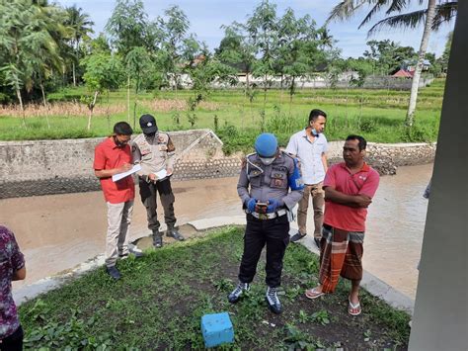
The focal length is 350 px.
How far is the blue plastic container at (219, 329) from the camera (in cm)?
269.9
